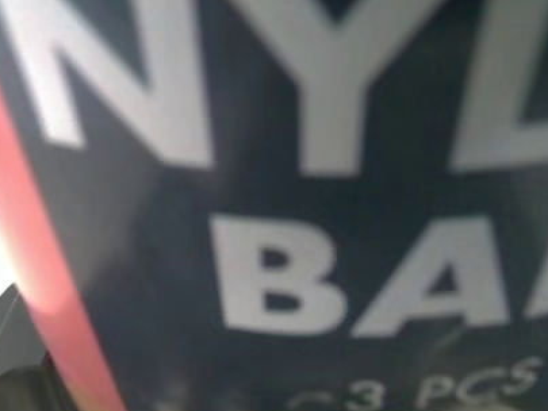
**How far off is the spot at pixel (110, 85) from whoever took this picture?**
Roughly 4.4 cm.

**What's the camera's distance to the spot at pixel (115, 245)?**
Roughly 5.4 cm.

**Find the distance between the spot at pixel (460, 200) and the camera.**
Roughly 4.8 cm.

